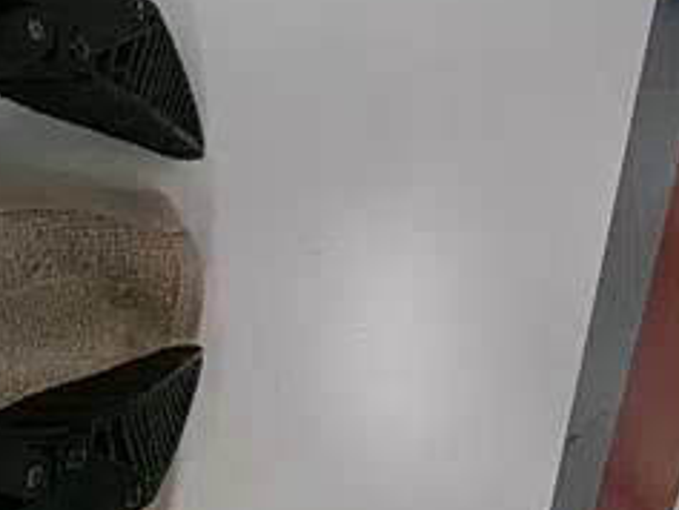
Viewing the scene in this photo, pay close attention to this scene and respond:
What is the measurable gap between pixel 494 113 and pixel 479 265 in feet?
0.254

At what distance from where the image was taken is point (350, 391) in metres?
0.296

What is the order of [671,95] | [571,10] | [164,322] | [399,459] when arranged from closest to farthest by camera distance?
[164,322] → [571,10] → [399,459] → [671,95]

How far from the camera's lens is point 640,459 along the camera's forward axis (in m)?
2.626

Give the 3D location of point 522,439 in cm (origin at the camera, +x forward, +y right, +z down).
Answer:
(39.0, 11.9, 12.0)

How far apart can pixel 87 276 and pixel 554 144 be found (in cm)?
22.2

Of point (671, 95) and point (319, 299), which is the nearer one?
point (319, 299)

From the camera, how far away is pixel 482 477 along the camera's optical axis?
1.248 ft

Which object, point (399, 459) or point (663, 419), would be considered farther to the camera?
point (663, 419)

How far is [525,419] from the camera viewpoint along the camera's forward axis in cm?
38.3

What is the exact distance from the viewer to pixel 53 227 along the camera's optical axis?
0.661 feet

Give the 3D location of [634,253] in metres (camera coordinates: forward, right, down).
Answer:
(1.964, 0.988, -0.004)

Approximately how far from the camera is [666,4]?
5.208 ft

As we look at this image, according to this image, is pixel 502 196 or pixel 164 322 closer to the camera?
pixel 164 322

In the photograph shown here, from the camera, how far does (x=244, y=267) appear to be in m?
0.243

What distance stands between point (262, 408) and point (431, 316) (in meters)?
0.092

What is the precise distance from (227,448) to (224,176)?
0.118 metres

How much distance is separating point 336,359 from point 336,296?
1.27 inches

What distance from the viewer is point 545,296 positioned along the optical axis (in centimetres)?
34.9

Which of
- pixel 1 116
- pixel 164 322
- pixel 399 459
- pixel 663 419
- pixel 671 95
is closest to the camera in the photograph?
pixel 1 116

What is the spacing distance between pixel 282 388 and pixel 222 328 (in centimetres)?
4.4

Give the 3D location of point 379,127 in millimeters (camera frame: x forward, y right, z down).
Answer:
(250, 17, -51)

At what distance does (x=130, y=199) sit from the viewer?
21.3cm
